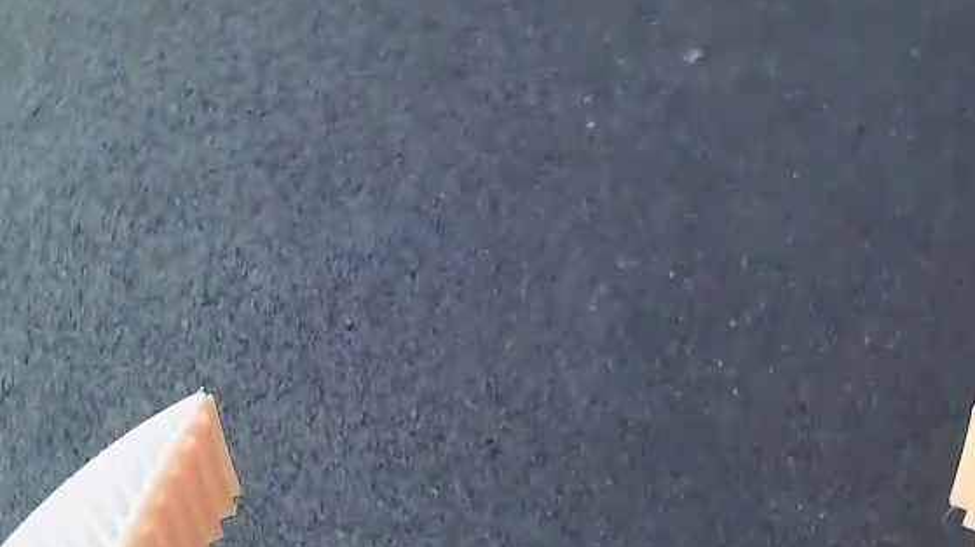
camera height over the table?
242 mm

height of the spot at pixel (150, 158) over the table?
0 mm

